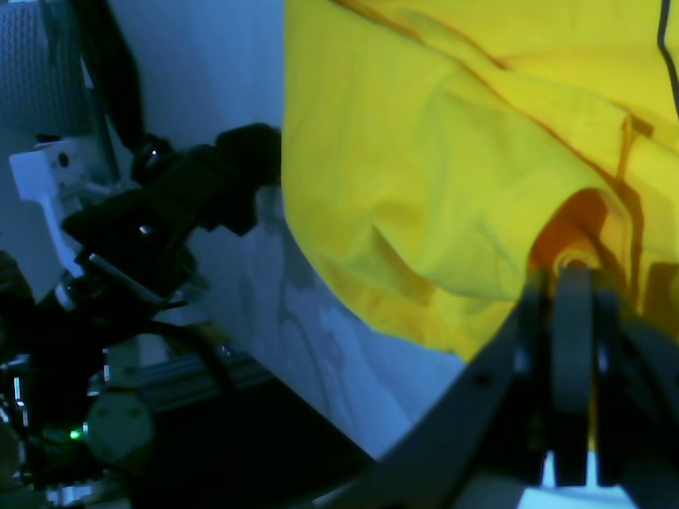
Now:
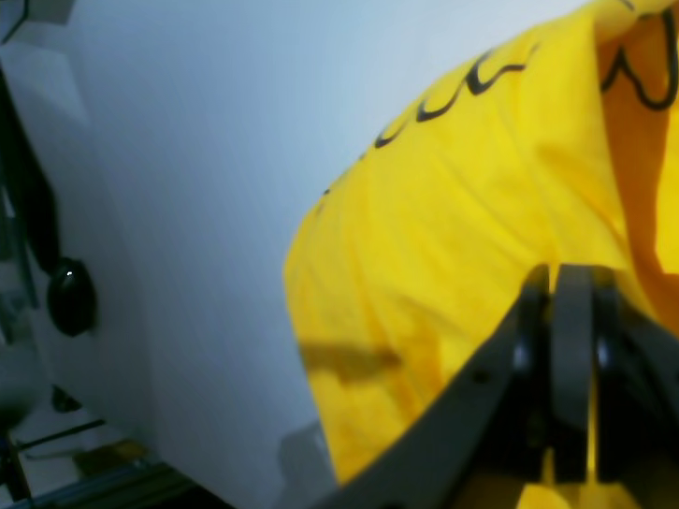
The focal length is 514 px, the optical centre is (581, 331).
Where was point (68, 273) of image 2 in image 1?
[153, 152]
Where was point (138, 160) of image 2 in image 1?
[222, 22]
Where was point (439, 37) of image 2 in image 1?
out of view
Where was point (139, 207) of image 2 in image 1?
[222, 80]
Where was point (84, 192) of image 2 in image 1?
[164, 60]
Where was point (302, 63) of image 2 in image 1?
out of view
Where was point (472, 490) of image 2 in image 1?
on the gripper
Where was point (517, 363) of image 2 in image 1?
on the gripper
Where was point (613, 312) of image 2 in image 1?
on the gripper
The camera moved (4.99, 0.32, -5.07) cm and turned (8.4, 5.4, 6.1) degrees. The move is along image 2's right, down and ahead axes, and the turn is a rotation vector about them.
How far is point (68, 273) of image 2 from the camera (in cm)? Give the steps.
Same point in image 1: (153, 152)
Lens distortion: too large to triangulate
Depth by eye ~ 51.1 cm
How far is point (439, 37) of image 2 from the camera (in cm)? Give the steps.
Same point in image 1: out of view, so can't triangulate
Depth by eye ~ 20.5 cm
